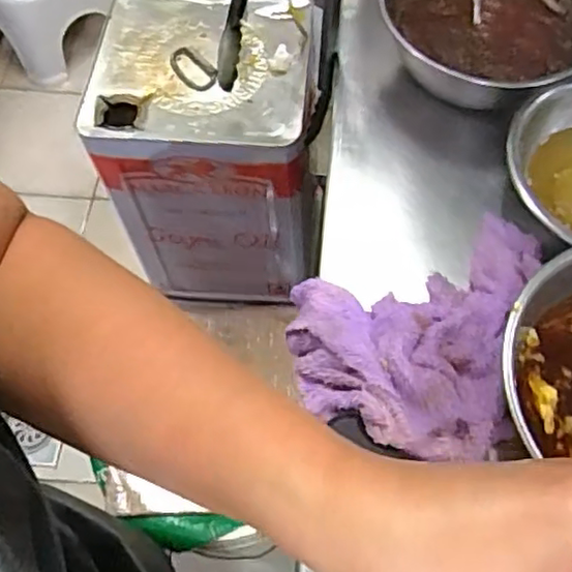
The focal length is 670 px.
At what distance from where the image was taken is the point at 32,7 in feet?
5.006

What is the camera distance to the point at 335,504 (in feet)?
0.715

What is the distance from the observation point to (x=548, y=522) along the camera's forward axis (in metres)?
0.198

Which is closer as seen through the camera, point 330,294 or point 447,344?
point 447,344

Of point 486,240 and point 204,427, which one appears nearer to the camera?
point 204,427

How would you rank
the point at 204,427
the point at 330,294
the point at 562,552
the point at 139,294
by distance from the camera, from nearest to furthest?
the point at 562,552, the point at 204,427, the point at 139,294, the point at 330,294

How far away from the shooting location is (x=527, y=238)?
460 mm

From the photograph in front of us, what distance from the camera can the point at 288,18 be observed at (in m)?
0.770

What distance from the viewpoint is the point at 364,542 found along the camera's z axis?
8.26 inches

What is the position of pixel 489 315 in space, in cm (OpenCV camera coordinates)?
(12.9, 1.9, 41.7)

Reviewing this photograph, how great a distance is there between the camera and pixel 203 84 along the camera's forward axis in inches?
28.81

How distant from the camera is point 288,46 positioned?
0.743 meters

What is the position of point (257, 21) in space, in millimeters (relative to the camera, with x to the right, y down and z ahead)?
(-33, -308, 770)

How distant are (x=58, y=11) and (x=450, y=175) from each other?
1.305 metres

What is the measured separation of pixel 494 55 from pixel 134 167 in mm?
394

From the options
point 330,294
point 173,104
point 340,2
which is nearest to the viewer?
point 330,294

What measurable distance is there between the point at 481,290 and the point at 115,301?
0.245 metres

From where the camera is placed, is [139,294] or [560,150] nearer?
[139,294]

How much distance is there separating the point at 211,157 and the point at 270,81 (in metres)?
0.112

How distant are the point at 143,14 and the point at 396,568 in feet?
2.396

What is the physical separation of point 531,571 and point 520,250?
292mm

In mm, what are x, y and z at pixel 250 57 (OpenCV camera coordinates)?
(-38, -254, 737)

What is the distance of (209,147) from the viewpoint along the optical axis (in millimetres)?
687
